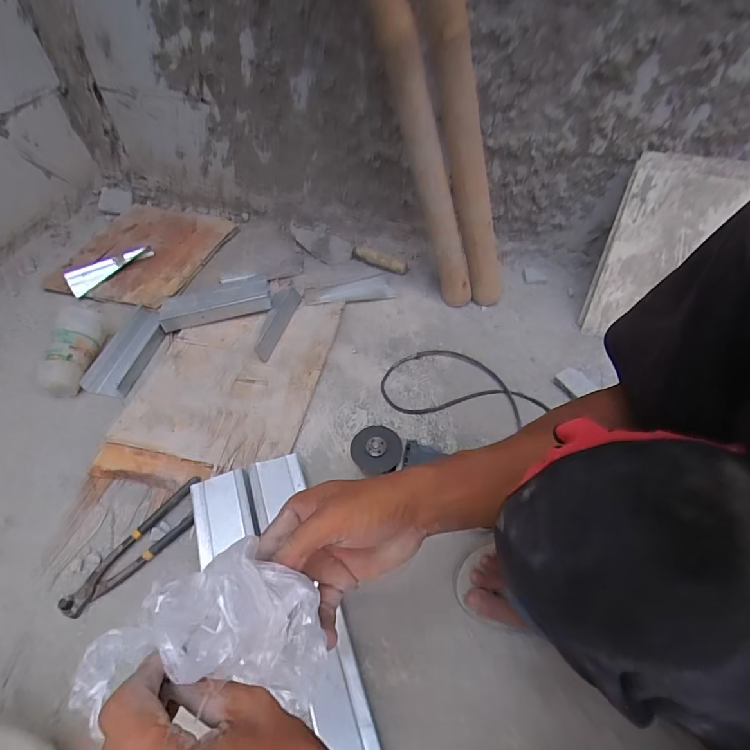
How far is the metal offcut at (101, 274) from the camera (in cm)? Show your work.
Endpoints: (70, 290), (148, 246)
Actual span ≈ 20.1 cm
Apparent span = sqrt((148 - 70)^2 + (290 - 246)^2) = 90 px
Focal length ≈ 420 px
Distance = focal length * actual span / apparent span = 420 * 20.1 / 90 = 93.8 cm
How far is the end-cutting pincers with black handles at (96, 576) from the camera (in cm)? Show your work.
Endpoints: (58, 608), (200, 480)
Actual span ≈ 26.8 cm
Apparent span = sqrt((200 - 58)^2 + (608 - 480)^2) = 191 px
Distance = focal length * actual span / apparent span = 420 * 26.8 / 191 = 58.9 cm
